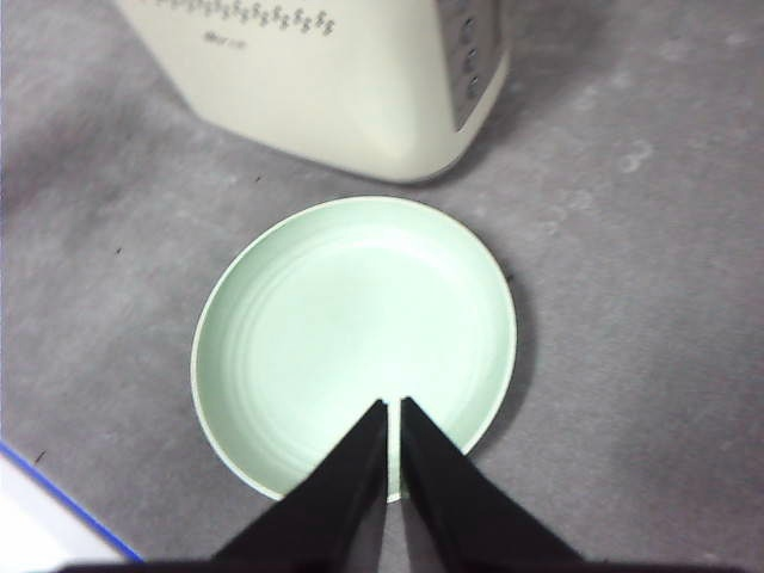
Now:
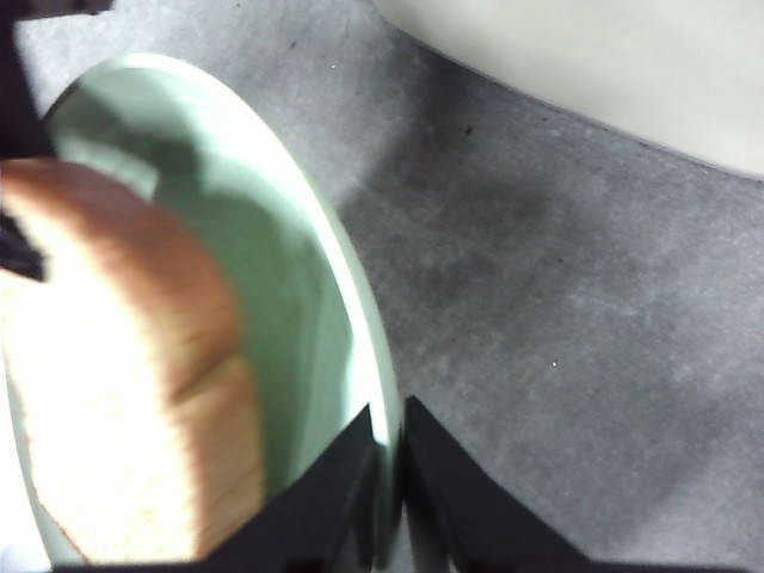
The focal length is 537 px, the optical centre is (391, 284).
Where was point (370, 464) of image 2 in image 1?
on the gripper
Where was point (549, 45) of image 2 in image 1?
[291, 117]
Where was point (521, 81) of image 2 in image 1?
[283, 143]
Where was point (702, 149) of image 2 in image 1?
[371, 168]
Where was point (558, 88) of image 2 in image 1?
[301, 144]
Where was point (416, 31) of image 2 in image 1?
[219, 119]
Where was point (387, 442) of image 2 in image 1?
moved
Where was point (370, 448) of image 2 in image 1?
on the gripper
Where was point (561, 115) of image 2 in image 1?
[310, 165]
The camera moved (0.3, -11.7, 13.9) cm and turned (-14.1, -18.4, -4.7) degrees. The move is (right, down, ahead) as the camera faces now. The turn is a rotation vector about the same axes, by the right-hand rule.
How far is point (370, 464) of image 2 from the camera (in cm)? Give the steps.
Match in image 1: it moves with the camera, so can't triangulate
Estimated depth ≈ 9.4 cm
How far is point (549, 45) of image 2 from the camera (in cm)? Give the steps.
Match in image 1: (291, 117)
Lens distortion: small
With the camera's turn undone = (291, 117) rotated by (14.1, 18.4, 4.7) degrees = (486, -45)
Disparity in y = -45 - 45 = -90 px
Pixels from centre = -45 - 284 = -329 px
Depth = (focal length * move down - pixels from centre * move ahead) / disparity = (537 * (-11.7) - (-329) * 13.9) / (-90) = (-6282.9 - (-4573.1)) / (-90) = -1709.8 / (-90) = 19.0 cm
